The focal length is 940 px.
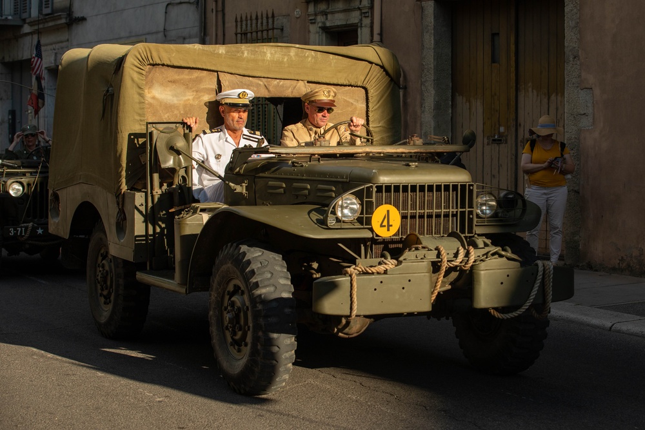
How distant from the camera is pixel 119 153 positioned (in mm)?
7141

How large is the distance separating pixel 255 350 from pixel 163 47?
2.87m

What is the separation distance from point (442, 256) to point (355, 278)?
1.86 ft

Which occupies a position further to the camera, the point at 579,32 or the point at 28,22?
the point at 28,22

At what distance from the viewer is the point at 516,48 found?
1281cm

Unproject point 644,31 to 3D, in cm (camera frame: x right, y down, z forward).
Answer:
(367, -209, 1071)

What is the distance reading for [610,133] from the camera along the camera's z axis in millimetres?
11172

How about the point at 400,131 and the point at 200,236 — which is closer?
the point at 200,236

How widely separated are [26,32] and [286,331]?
23234 millimetres

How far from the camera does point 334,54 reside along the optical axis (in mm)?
8062

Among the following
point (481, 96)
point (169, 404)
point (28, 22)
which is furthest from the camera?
point (28, 22)

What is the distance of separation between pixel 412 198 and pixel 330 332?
955 mm

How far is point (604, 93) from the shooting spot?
36.9ft

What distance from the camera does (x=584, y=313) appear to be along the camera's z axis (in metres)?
8.38

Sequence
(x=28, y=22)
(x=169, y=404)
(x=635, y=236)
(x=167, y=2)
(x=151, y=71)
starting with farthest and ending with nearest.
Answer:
1. (x=28, y=22)
2. (x=167, y=2)
3. (x=635, y=236)
4. (x=151, y=71)
5. (x=169, y=404)

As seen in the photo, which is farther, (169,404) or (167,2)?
(167,2)

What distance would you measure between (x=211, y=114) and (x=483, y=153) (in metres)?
6.60

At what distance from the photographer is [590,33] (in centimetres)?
1138

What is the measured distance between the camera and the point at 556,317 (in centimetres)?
843

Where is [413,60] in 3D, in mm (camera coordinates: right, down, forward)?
(1370, -2331, 14172)

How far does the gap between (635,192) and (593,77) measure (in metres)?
1.52

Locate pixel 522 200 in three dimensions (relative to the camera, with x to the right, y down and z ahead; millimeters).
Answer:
(1287, -95, 6023)

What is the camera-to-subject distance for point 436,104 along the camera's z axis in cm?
1377
